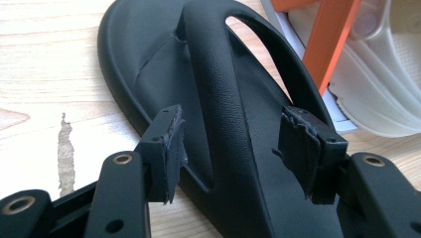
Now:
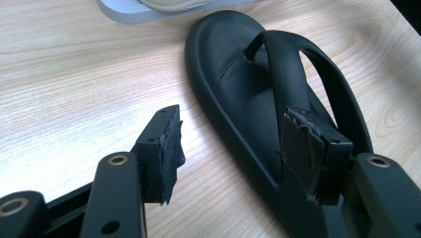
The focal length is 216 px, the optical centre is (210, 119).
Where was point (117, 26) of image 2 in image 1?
hidden
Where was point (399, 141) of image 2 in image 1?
out of view
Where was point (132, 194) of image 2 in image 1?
on the gripper
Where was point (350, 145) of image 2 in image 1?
on the gripper
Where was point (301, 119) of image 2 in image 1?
on the gripper
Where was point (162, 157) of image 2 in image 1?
on the gripper
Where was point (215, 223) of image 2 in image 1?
out of view
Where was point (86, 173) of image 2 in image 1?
out of view
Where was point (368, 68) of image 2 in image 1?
out of view
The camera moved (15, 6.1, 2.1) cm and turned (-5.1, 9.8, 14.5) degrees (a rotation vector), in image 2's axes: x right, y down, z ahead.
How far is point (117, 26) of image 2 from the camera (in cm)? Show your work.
Match in image 1: hidden, so can't triangulate
Depth by eye ≈ 19.2 cm
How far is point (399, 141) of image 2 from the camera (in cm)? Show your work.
Match in image 1: out of view, so can't triangulate
Depth by eye ≈ 27.2 cm
